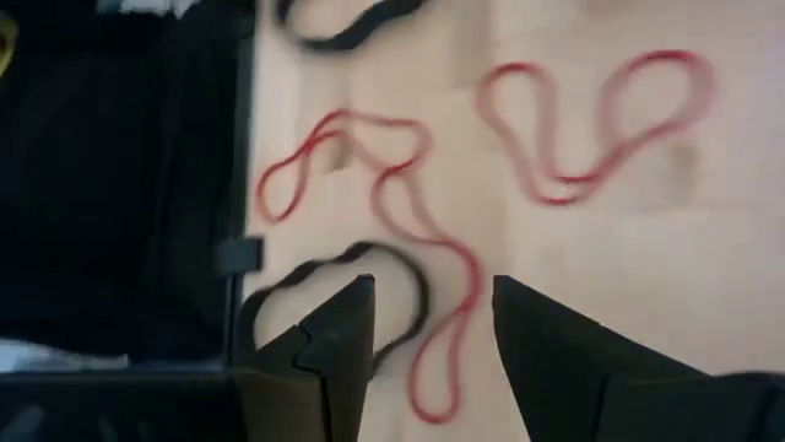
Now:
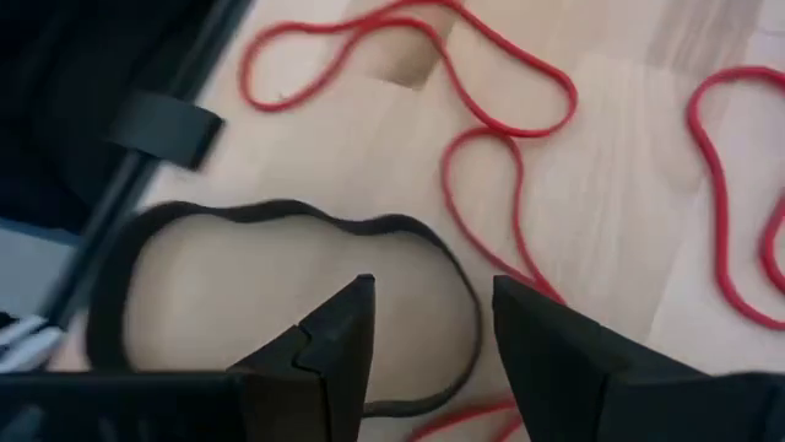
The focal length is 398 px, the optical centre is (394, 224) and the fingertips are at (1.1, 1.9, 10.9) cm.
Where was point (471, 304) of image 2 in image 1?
[414, 274]
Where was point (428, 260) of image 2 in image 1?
[384, 259]
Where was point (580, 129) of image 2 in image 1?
[434, 146]
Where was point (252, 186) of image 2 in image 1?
[289, 263]
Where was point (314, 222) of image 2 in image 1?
[326, 267]
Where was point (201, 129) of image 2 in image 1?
[253, 248]
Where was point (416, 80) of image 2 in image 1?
[344, 163]
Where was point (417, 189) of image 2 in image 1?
[364, 222]
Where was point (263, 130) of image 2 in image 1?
[284, 231]
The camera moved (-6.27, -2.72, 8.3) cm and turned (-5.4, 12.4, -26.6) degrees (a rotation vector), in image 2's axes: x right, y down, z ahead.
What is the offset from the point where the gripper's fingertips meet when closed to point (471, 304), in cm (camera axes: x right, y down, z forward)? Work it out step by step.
Same point in image 1: (414, 274)
Lens distortion: small
Corrected for the turn = (414, 274) rotated by (5.4, -12.4, 26.6) degrees = (314, 222)
Shift in x = 314 - 471 = -157 px
Pixels from centre = 314 - 394 = -80 px
Depth = (focal length * move right - pixels from centre * move ahead) / shift = (398 * (-6.27) - (-80) * 8.3) / (-157) = (-2495.46 - (-664)) / (-157) = -1831.46 / (-157) = 11.7 cm
Right of the camera = (x - centre x) * depth / focal length = (471 - 394) * 11.7 / 398 = 2.3 cm
Down from the camera = (y - centre y) * depth / focal length = (304 - 224) * 11.7 / 398 = 2.4 cm
From the fingertips = (right, down, depth) - fingertips = (2.3, 2.4, 11.7) - (1.1, 1.9, 10.9) = (1.2, 0.5, 0.8) cm
Between the fingers? maybe
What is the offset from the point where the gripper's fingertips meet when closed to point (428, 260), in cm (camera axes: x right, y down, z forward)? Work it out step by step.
Same point in image 1: (384, 259)
Lens distortion: small
Corrected for the turn = (384, 259) rotated by (5.4, -12.4, 26.6) degrees = (293, 195)
Shift in x = 293 - 428 = -135 px
Pixels from centre = 293 - 394 = -101 px
Depth = (focal length * move right - pixels from centre * move ahead) / shift = (398 * (-6.27) - (-101) * 8.3) / (-135) = (-2495.46 - (-838.3)) / (-135) = -1657.16 / (-135) = 12.3 cm
Right of the camera = (x - centre x) * depth / focal length = (428 - 394) * 12.3 / 398 = 1.1 cm
Down from the camera = (y - centre y) * depth / focal length = (260 - 224) * 12.3 / 398 = 1.1 cm
From the fingertips = (right, down, depth) - fingertips = (1.1, 1.1, 12.3) - (1.1, 1.9, 10.9) = (0.0, -0.8, 1.4) cm
Between the fingers? no
